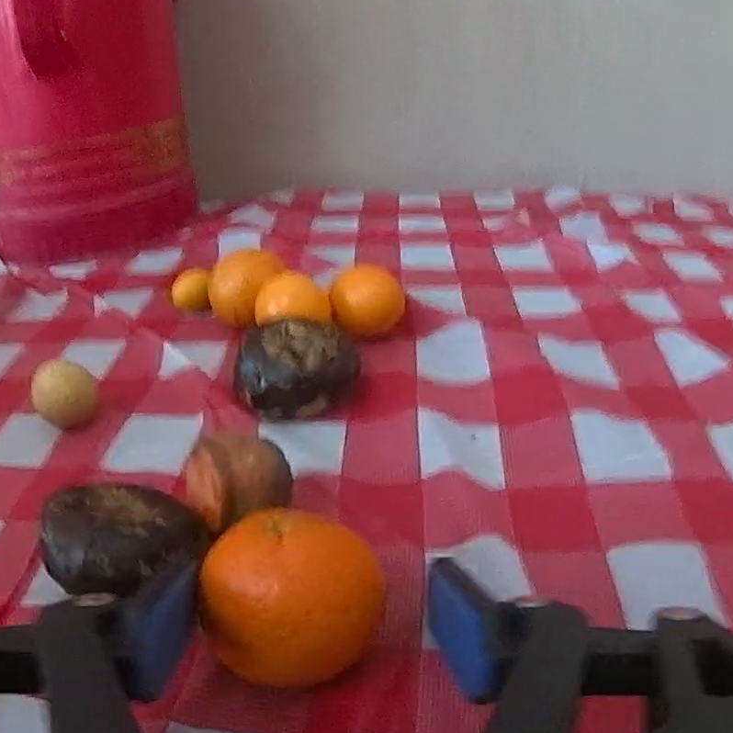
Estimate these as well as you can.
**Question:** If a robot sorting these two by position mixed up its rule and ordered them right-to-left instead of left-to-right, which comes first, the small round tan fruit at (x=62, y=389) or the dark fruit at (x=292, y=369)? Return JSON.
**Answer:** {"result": "the dark fruit"}

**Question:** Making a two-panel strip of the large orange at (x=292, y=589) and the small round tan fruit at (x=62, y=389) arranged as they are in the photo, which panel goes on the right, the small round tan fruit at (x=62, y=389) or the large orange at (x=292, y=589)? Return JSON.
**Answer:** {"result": "the large orange"}

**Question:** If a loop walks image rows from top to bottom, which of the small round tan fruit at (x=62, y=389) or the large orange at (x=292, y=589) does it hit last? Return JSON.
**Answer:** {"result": "the large orange"}

